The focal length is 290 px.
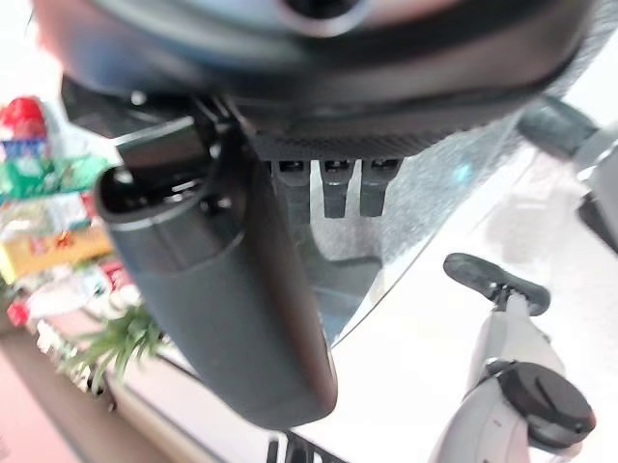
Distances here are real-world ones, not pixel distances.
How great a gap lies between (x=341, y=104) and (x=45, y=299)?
1.893 ft

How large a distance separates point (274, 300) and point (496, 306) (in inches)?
23.84

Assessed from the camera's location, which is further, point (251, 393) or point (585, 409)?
point (585, 409)

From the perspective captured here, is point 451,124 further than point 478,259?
No

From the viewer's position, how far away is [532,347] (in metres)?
0.36

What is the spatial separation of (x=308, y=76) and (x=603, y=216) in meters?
0.28

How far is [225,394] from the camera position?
7.5 cm

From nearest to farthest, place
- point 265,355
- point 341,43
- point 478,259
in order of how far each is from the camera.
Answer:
1. point 341,43
2. point 265,355
3. point 478,259

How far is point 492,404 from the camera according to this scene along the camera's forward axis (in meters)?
0.27

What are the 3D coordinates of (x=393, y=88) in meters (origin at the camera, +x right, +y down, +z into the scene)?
(0.013, -0.024, 0.045)

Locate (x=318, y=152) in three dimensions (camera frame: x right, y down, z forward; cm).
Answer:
(0.3, -2.3, 7.5)

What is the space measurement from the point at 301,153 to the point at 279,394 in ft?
0.21

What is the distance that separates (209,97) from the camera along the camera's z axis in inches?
1.89

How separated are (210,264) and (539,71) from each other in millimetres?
63

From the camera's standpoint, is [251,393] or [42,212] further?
[42,212]

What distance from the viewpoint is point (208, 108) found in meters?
0.05

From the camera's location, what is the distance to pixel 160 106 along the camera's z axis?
0.159 ft

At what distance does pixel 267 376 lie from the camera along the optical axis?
7.3cm

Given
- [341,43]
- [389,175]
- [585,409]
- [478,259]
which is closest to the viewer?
[341,43]

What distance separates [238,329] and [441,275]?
24.72 inches

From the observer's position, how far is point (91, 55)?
4.1 centimetres

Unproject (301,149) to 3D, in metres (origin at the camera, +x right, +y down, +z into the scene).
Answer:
(-0.002, -0.023, 0.074)

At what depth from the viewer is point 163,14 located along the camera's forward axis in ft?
0.12
